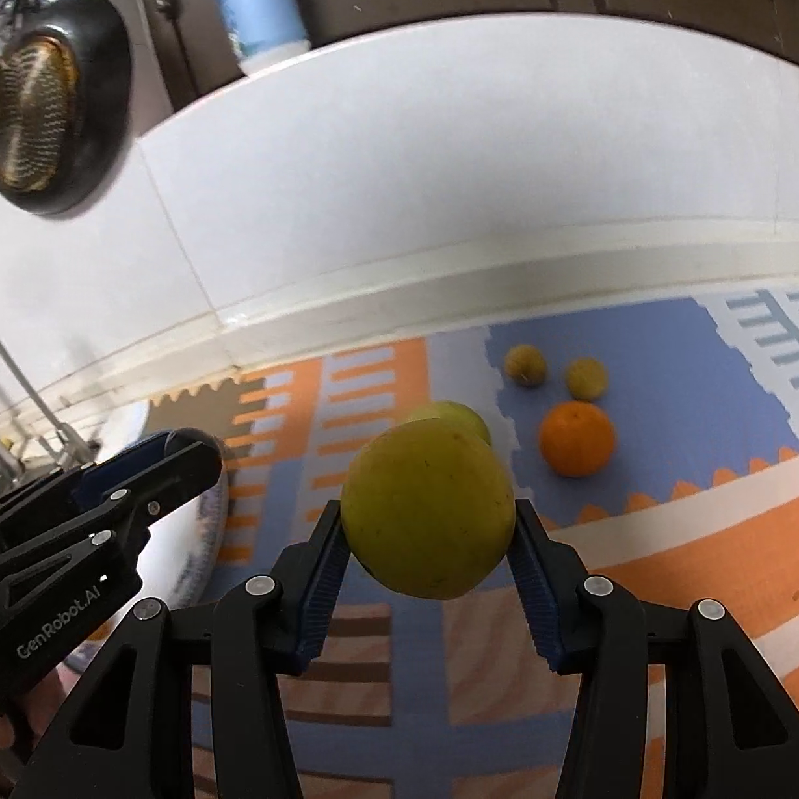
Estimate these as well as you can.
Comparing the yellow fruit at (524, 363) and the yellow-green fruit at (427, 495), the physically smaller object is the yellow fruit.
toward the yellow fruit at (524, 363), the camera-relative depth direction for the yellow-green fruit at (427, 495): farther
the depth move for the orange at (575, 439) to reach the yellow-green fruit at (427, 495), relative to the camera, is closer
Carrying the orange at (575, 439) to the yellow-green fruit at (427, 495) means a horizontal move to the left in the frame.
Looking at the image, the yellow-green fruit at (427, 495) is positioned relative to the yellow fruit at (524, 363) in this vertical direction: down.
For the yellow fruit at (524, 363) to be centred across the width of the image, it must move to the left.
